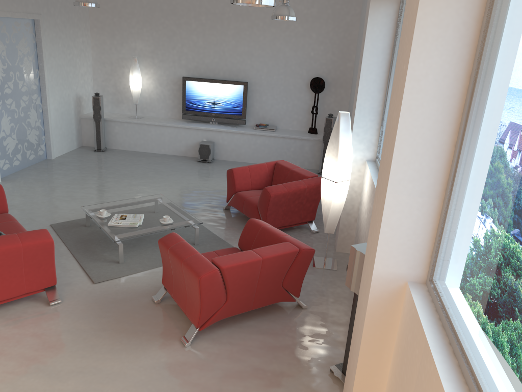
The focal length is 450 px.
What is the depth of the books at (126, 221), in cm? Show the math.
Edges: (110, 219), (143, 220)
Physical size: about 38.7 cm
Size in pixels = sqrt((143 - 110)^2 + (220 - 219)^2) = 33 px
Distance from the camera = focal length * physical size / size in pixels = 450 * 38.7 / 33 = 527.7 cm
